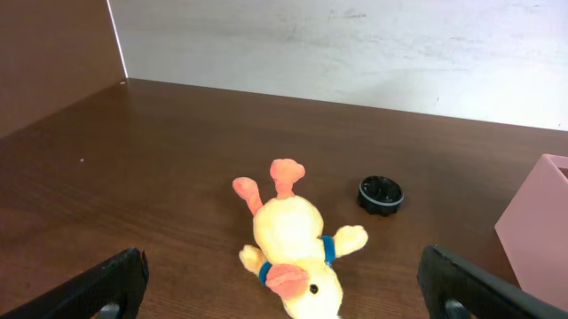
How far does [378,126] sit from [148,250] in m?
0.42

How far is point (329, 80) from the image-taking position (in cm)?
59.0

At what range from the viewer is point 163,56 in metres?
0.65

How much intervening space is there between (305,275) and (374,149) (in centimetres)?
29.7

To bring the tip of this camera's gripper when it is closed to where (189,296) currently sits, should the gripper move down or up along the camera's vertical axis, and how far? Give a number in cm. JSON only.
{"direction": "down", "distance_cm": 8.6}

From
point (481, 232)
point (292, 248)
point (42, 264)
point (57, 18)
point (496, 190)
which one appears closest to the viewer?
point (292, 248)

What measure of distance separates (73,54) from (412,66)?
0.66m

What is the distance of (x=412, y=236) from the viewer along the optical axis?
0.32 meters

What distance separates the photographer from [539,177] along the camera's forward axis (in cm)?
27.0

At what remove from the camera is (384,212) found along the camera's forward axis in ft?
1.10

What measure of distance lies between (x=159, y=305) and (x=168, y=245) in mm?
66

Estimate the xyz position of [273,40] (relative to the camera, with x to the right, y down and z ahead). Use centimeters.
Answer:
(-2.3, -23.9, 57.2)

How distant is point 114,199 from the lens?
0.35 metres

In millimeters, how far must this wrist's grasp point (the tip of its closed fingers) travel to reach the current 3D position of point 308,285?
137

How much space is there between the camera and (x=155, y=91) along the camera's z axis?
2.101 feet

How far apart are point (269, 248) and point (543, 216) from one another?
0.807 feet

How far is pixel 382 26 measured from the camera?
0.51 m

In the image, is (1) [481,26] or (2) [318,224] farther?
(1) [481,26]

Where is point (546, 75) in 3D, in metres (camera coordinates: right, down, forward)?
(0.453, -0.147, 0.495)

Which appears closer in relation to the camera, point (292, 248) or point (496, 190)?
point (292, 248)

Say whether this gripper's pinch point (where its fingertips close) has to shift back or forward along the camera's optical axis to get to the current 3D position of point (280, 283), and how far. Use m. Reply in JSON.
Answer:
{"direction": "forward", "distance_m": 0.118}

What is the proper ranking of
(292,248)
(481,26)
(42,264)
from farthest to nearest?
(481,26), (42,264), (292,248)

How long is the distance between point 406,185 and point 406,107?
0.833 ft

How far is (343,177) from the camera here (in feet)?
1.32

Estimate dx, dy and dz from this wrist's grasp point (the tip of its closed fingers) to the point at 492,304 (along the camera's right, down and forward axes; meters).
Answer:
(0.047, -0.001, -0.031)

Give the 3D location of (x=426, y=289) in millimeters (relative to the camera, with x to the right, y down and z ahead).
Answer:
(45, 41, 92)

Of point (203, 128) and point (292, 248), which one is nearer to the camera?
point (292, 248)
